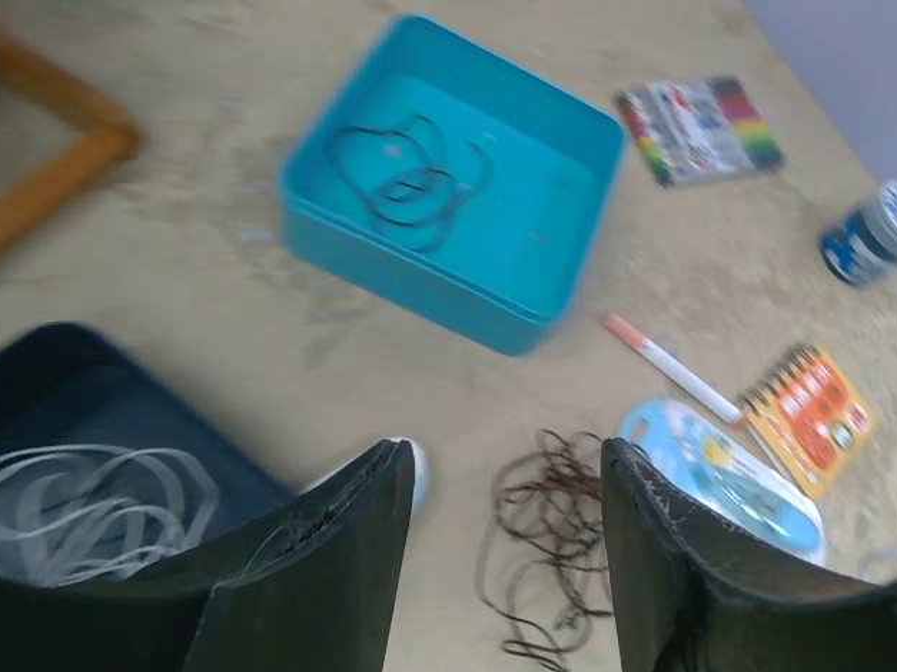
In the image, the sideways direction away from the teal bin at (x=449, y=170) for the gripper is right.
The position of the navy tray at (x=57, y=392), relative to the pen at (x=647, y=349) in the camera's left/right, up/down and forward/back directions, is 32 cm to the left, 2 cm down and 13 cm back.
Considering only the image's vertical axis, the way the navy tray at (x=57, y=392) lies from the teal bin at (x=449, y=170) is down.
